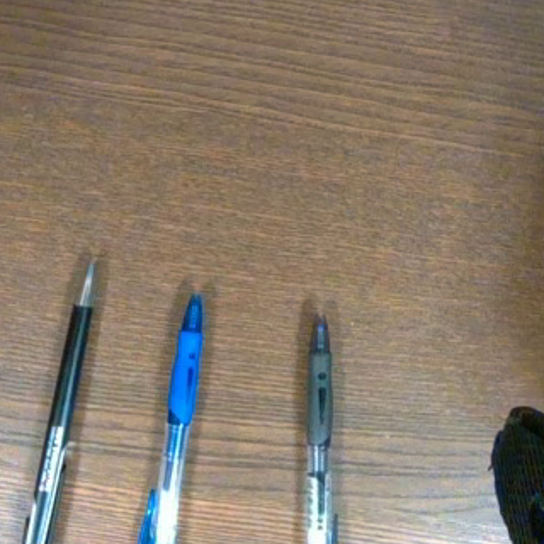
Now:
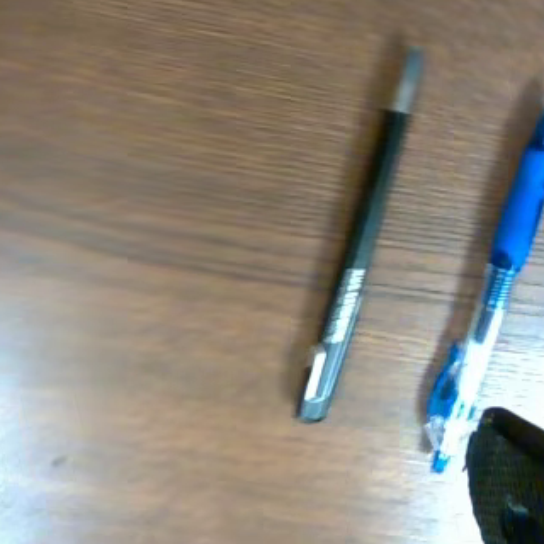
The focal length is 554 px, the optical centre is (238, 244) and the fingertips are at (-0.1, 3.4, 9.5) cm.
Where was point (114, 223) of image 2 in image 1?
out of view
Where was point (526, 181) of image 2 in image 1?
[180, 354]
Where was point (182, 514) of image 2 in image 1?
out of view
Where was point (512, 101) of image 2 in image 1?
[171, 296]
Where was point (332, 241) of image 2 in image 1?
[46, 405]
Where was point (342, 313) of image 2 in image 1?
[49, 464]
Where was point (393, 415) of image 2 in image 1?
out of view
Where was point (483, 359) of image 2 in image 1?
[173, 506]
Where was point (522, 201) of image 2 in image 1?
[179, 369]
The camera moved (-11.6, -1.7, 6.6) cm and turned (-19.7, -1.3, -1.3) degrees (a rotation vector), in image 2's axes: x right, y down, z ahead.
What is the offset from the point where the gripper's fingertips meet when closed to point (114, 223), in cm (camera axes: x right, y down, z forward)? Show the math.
Same point in image 1: out of view, so can't triangulate
Estimated depth ≈ 19.9 cm
Right of the camera = (x − centre x) × depth / focal length = (114 − 238) × 19.9 / 554 = -4.5 cm
Down from the camera = (y − centre y) × depth / focal length = (223 − 244) × 19.9 / 554 = -0.8 cm
From the fingertips = (right, down, depth) − fingertips = (-4.5, -0.8, 19.9) − (-0.1, 3.4, 9.5) = (-4.4, -4.2, 10.4) cm
Between the fingers? no
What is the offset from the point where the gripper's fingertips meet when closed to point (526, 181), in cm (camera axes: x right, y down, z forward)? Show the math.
Same point in image 1: (180, 354)
Lens distortion: small
With the camera's turn undone = (180, 354) rotated by (19.7, 1.3, 1.3) degrees = (193, 160)
Disparity in x = 193 − 526 = -333 px
Pixels from centre = 193 − 238 = -45 px
Depth = (focal length × move right − pixels from centre × move ahead) / disparity = (554 × (-11.6) − (-45) × 6.6) / (-333) = (-6426.4 − (-297)) / (-333) = -6129.4 / (-333) = 18.4 cm
Right of the camera = (x − centre x) × depth / focal length = (526 − 238) × 18.4 / 554 = 9.6 cm
Down from the camera = (y − centre y) × depth / focal length = (181 − 244) × 18.4 / 554 = -2.1 cm
From the fingertips = (right, down, depth) − fingertips = (9.6, -2.1, 18.4) − (-0.1, 3.4, 9.5) = (9.7, -5.5, 8.9) cm
Between the fingers? no
